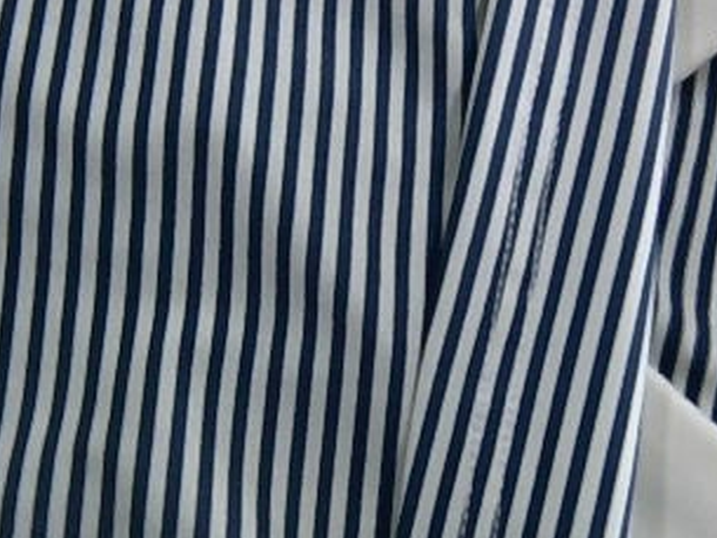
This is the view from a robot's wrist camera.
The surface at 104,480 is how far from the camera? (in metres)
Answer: 0.206m
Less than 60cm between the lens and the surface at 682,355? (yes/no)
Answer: Yes
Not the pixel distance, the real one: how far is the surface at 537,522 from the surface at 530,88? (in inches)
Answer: 3.5in
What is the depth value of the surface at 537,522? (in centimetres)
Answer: 21.0cm
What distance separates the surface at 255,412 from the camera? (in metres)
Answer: 0.216m
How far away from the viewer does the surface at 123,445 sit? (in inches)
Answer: 8.2in
